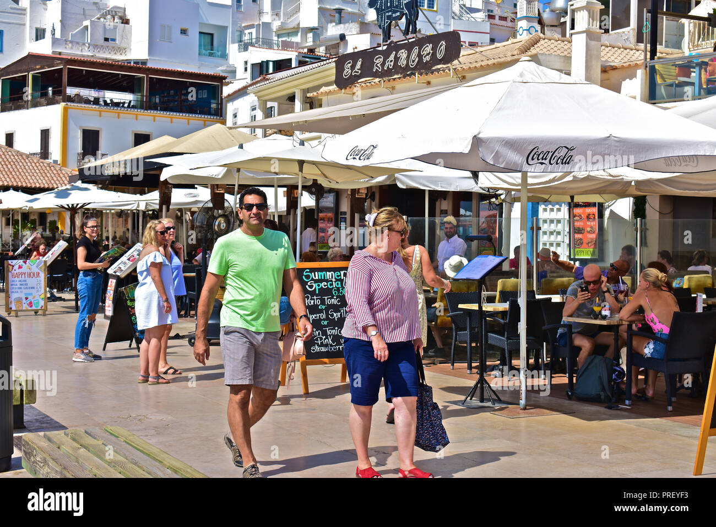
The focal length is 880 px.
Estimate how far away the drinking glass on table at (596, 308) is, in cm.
860.2
